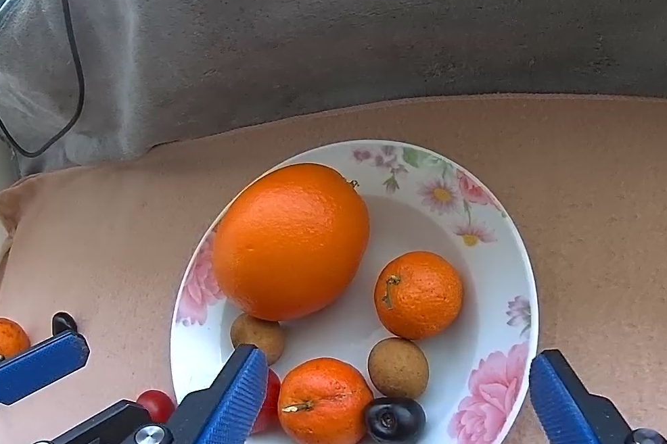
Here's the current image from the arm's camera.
If you slide a card upward over the picture from the bottom, which of the dark fruit at [394, 419] or the rough orange at [420, 290] disappears later?
Answer: the rough orange
In top-left-origin pixel coordinates, would checking whether the y of the dark fruit at [394, 419] is below the y of the rough orange at [420, 290] numerically return true?
Answer: no
